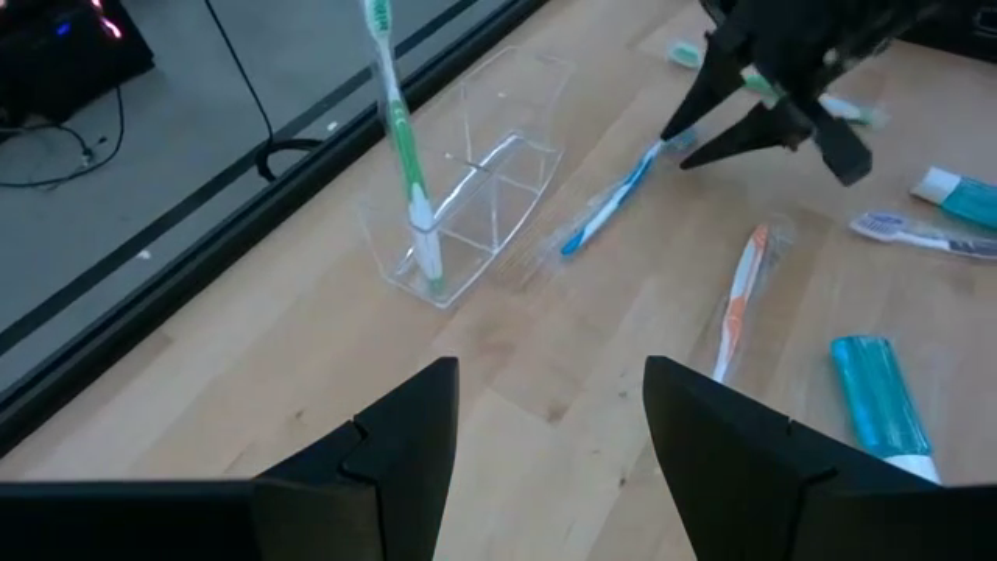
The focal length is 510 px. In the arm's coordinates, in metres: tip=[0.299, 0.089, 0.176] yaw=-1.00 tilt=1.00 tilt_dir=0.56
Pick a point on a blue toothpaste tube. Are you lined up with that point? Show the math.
Blue toothpaste tube: at (884, 413)
Going straight down, the gripper lands at: (520, 542)
Gap right in the picture ≈ 0.195 m
Gap up in the picture ≈ 0.056 m
Picture right, in the arm's axes = (cos(yaw), sin(yaw)) = (cos(-1.00), sin(-1.00)) = (0.540, -0.841)
Picture up, in the arm's axes = (-sin(yaw), cos(yaw)) = (0.841, 0.540)
Move = gap right * picture right + gap up * picture up = 0.195 * (0.540, -0.841) + 0.056 * (0.841, 0.540) = (0.152, -0.134) m
New position = tip + move = (0.299, 0.089) + (0.152, -0.134) = (0.451, -0.045) m
Distance to move = sqrt(0.152^2 + (-0.134)^2) = 0.203 m
Lined up (within 0.02 m)? 0.203 >= 0.02, so no
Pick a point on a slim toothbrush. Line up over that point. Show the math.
Slim toothbrush: at (683, 141)
Going straight down, the gripper lands at: (520, 542)
Gap right in the picture ≈ 0.144 m
Gap up in the picture ≈ 0.302 m
Picture right, in the arm's axes = (cos(yaw), sin(yaw)) = (cos(-1.00), sin(-1.00)) = (0.540, -0.841)
Picture up, in the arm's axes = (-sin(yaw), cos(yaw)) = (0.841, 0.540)
Move = gap right * picture right + gap up * picture up = 0.144 * (0.540, -0.841) + 0.302 * (0.841, 0.540) = (0.332, 0.042) m
New position = tip + move = (0.299, 0.089) + (0.332, 0.042) = (0.631, 0.131) m
Distance to move = sqrt(0.332^2 + 0.042^2) = 0.335 m
Lined up before moving (within 0.02 m)? 0.335 >= 0.02, so no
